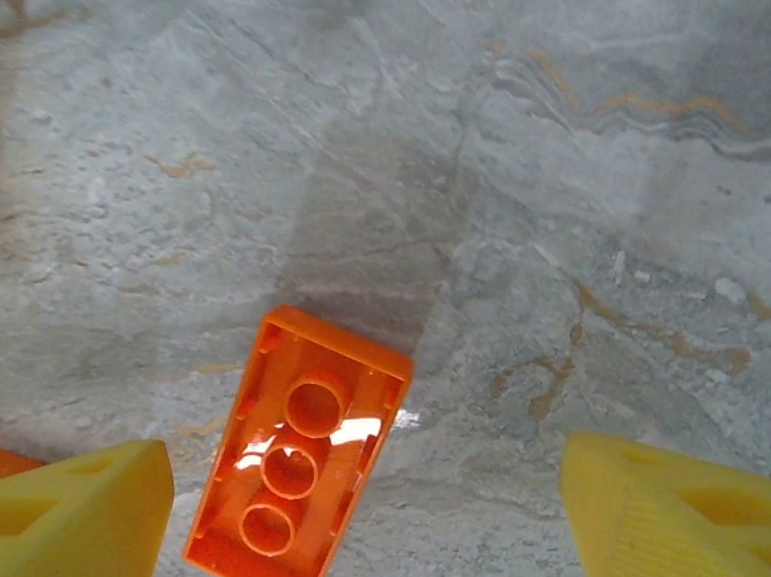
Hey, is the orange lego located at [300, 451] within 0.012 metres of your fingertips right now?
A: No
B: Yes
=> A: No
